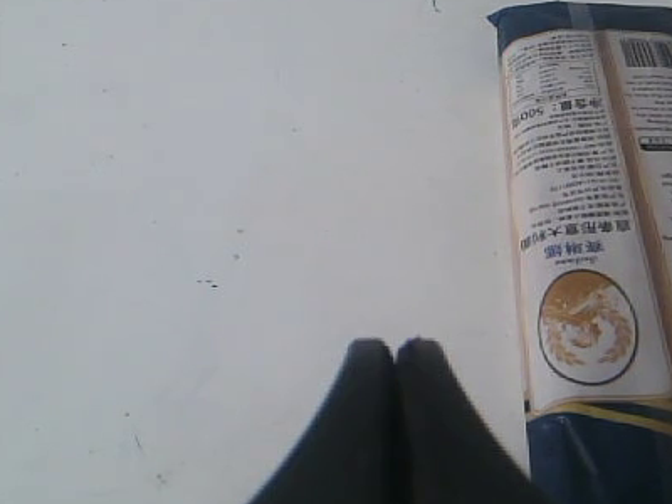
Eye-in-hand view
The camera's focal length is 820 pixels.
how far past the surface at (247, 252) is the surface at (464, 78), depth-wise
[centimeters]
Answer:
6.6 centimetres
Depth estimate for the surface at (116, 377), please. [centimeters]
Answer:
30.3 centimetres
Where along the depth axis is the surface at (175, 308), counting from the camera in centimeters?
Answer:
32.1 centimetres
